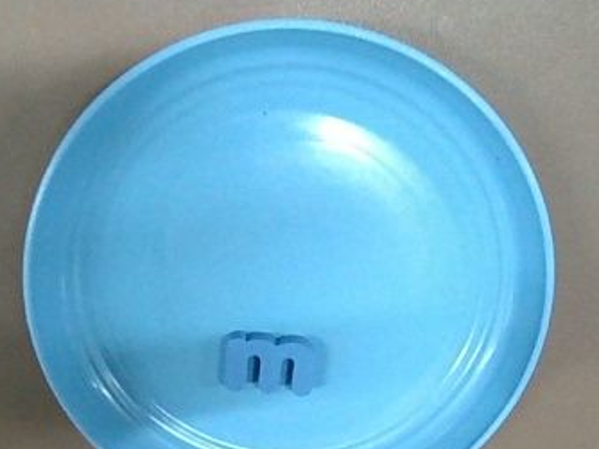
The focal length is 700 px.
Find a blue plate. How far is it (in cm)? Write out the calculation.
Location: (287, 273)
Opposite edges: (26, 271), (553, 271)
Apparent size = 553 - 26 = 527 px
Real size ≈ 19.5 cm
Depth = focal length × real size / apparent size = 700 × 19.5 / 527 = 25.9 cm
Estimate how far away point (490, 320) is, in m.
0.28
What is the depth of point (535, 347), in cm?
26.7
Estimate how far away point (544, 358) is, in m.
0.30
